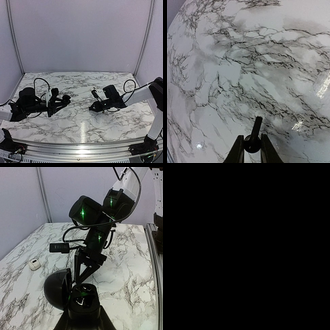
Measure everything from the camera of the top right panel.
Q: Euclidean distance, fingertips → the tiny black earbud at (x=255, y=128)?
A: Approx. 0.5 inches
